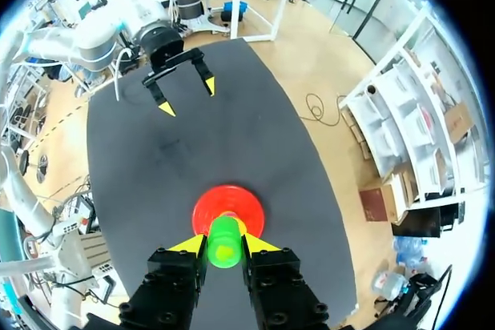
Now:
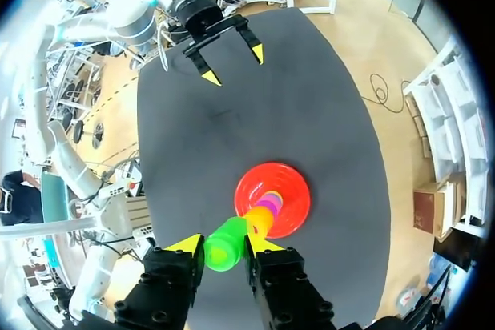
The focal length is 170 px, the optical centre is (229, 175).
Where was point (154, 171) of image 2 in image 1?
[107, 204]
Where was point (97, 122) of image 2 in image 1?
[41, 153]
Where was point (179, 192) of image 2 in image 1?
[136, 224]
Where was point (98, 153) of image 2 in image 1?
[43, 188]
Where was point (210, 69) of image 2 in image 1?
[166, 100]
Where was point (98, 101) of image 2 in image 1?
[43, 130]
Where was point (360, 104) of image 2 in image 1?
[299, 123]
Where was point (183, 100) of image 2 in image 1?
[134, 130]
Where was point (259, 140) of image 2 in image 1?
[210, 166]
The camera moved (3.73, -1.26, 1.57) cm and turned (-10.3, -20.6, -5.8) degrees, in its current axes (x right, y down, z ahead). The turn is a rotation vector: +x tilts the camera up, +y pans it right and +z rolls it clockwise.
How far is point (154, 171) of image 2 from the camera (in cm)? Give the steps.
Same point in image 1: (107, 204)
Lens distortion: too large to triangulate
Estimated depth ≈ 48.0 cm
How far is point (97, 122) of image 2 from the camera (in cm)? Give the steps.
Same point in image 1: (41, 153)
Lens distortion: too large to triangulate
Estimated depth ≈ 183.6 cm
